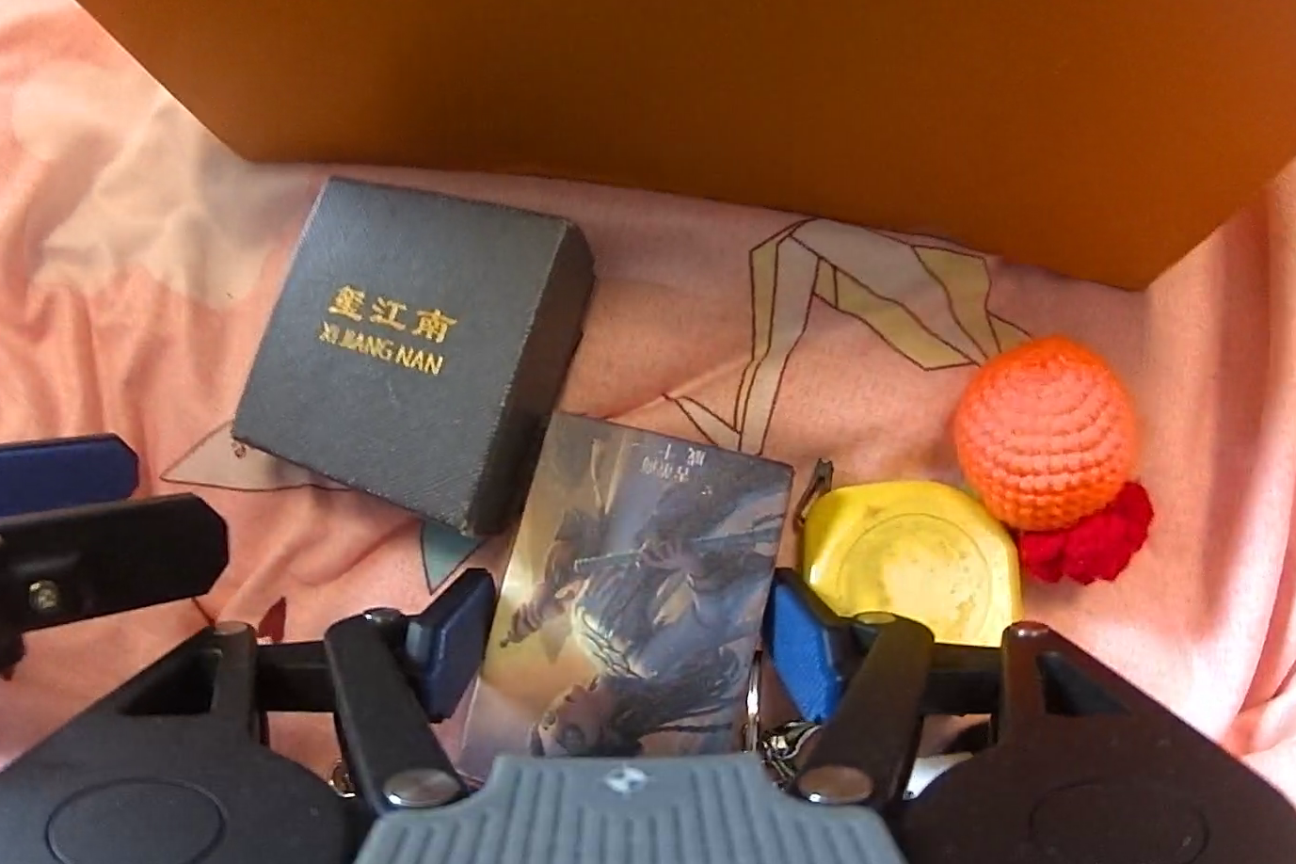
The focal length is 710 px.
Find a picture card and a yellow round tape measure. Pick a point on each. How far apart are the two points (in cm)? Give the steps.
Picture card: at (633, 601), depth ≈ 12.7 cm
Yellow round tape measure: at (910, 578), depth ≈ 14.0 cm
Offset in the image plane ≈ 5.9 cm
Depth offset = 14.0 - 12.7 = 1.3 cm
Total distance = sqrt(offset in the image plane^2 + depth offset^2) = sqrt(5.9^2 + 1.3^2) = 6.0 cm
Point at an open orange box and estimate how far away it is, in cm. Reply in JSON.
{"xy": [700, 17], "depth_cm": 11.3}
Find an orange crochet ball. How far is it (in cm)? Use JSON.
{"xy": [1048, 430], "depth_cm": 12.3}
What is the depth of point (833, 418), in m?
0.165
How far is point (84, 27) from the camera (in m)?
0.185
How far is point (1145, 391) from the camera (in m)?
0.152
